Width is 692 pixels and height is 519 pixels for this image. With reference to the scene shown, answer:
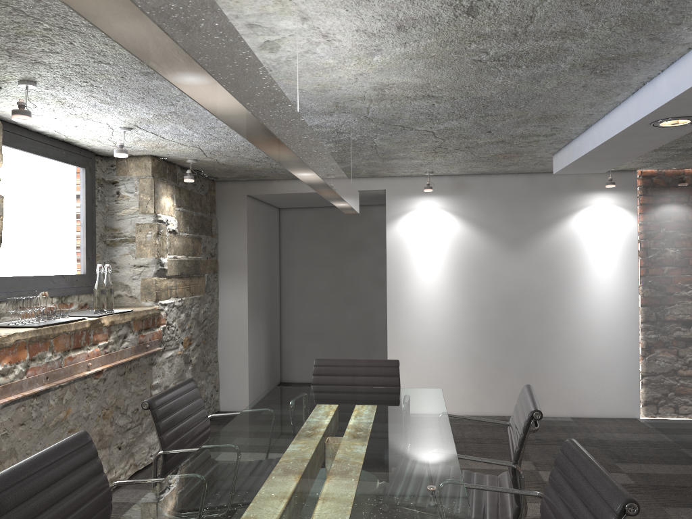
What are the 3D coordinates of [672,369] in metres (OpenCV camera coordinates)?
(2.47, 0.83, 4.52)

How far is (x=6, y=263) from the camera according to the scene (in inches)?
128

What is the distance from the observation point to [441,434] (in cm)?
227

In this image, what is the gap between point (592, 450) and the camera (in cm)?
432

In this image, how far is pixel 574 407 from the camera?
524cm

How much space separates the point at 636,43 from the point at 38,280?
3.26m

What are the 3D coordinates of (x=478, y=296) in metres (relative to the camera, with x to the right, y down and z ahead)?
(1.18, 0.33, 5.34)

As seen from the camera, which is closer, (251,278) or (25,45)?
(25,45)

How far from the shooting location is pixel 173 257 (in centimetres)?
454

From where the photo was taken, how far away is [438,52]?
2.24 m

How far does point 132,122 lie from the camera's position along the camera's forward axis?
130 inches

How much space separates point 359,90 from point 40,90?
143cm

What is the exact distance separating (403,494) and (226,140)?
8.80 ft

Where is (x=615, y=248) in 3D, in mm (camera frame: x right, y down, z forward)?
(2349, -97, 5214)

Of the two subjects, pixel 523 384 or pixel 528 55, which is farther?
pixel 523 384

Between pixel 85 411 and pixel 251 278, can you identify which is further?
pixel 251 278

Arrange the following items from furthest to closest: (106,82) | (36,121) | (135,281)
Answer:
1. (135,281)
2. (36,121)
3. (106,82)

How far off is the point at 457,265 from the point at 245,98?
4.52 m

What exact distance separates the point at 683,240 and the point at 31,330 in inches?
166

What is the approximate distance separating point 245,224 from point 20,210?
237 centimetres

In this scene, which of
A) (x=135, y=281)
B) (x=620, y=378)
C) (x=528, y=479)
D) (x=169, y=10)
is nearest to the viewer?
(x=169, y=10)

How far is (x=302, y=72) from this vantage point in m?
2.47

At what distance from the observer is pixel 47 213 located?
3635mm
